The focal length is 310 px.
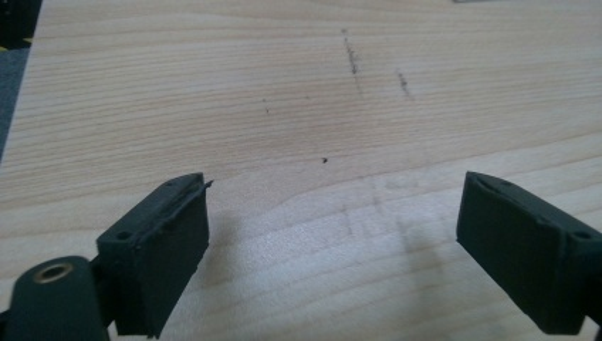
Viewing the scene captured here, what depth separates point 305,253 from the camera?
0.418 feet

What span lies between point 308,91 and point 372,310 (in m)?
0.11

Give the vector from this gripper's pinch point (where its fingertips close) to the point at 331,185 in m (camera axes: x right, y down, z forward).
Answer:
(0.004, -0.001, 0.028)

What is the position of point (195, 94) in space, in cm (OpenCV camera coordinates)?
(-5.4, -3.9, 15.6)

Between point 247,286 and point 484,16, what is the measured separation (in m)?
0.22

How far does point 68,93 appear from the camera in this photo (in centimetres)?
15.3

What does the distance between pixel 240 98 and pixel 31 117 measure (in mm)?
99

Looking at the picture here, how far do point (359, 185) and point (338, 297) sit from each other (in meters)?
0.05

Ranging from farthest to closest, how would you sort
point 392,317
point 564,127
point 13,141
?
point 564,127 > point 13,141 > point 392,317

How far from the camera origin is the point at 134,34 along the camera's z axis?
168 millimetres

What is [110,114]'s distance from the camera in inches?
5.84

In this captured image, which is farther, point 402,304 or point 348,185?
point 348,185

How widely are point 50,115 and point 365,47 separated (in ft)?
0.55

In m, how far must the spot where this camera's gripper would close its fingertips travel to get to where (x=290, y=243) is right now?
0.03

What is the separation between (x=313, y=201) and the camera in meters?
0.14

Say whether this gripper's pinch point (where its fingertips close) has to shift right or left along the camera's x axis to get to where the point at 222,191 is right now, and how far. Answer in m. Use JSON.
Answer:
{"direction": "left", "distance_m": 0.045}

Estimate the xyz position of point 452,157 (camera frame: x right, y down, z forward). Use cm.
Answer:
(7.4, -0.7, 15.2)

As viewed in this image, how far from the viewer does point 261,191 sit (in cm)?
13.8

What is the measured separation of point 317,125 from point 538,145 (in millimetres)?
114

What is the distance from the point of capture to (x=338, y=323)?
0.382 ft

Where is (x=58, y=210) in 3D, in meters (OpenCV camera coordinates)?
(-0.101, 0.017, 0.127)

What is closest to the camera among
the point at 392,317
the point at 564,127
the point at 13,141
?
the point at 392,317

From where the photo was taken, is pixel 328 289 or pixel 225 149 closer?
pixel 328 289

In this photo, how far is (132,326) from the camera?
65 millimetres

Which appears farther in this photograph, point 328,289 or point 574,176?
point 574,176

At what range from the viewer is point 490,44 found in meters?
0.19

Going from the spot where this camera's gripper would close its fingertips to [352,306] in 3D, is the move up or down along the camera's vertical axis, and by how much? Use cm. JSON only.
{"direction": "down", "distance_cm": 4.5}
